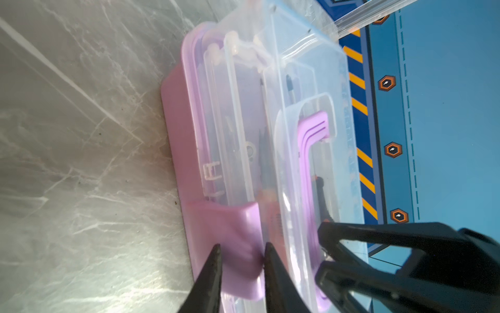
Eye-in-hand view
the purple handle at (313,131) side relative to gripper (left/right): right
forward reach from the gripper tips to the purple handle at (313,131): 52mm
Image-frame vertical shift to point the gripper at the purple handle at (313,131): up
